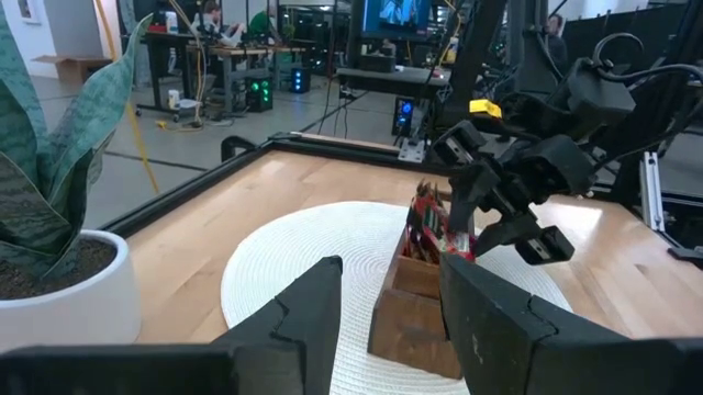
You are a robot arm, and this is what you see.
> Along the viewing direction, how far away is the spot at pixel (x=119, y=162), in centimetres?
~262.0 centimetres
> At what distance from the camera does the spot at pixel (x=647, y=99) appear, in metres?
~0.614 metres
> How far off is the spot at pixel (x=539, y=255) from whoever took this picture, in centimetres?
~39.3 centimetres
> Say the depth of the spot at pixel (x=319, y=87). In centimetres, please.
~501.7 centimetres
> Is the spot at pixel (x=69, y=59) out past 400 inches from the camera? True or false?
False
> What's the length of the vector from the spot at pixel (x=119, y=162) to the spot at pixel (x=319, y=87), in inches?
~118.6 inches
